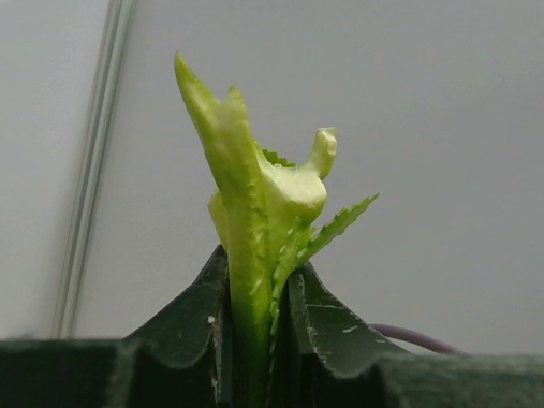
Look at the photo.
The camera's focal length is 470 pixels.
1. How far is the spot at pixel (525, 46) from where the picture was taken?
The spot at pixel (525, 46) sits about 659 millimeters away.
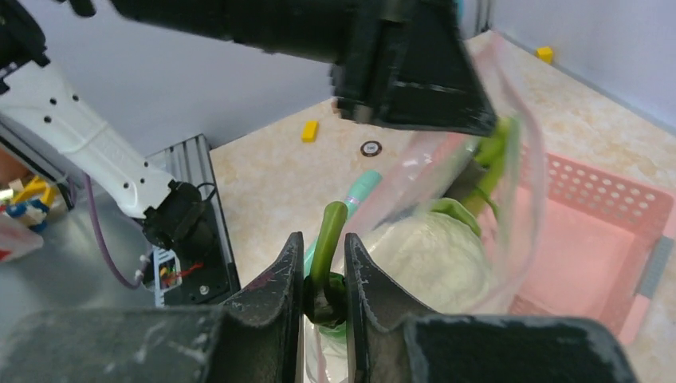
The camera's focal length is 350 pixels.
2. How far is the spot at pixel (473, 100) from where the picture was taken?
The spot at pixel (473, 100) sits about 193 millimeters away.
